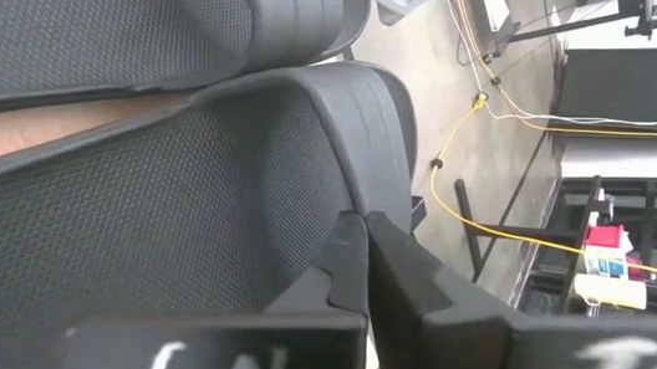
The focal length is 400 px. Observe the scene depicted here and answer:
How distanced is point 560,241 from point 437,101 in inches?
41.18

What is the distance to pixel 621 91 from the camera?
368.1 cm

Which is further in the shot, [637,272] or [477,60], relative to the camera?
[477,60]

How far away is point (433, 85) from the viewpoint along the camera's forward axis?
8.089 feet

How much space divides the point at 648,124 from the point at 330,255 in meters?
4.49

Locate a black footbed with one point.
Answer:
(135, 236)

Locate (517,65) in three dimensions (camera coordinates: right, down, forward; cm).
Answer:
(160.3, -101.8, 343.3)

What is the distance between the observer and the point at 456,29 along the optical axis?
2670 millimetres

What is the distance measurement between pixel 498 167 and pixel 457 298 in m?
3.52

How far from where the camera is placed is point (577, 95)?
12.738 feet

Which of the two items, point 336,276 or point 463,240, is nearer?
point 336,276

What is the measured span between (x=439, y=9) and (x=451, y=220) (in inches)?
53.67

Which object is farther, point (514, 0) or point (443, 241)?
point (514, 0)

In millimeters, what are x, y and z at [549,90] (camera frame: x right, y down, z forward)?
(2237, -960, 4101)

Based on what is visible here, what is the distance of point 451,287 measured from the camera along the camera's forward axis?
0.218ft

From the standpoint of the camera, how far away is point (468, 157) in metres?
2.89

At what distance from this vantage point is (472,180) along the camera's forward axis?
2.94 meters

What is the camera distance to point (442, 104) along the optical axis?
8.388 ft
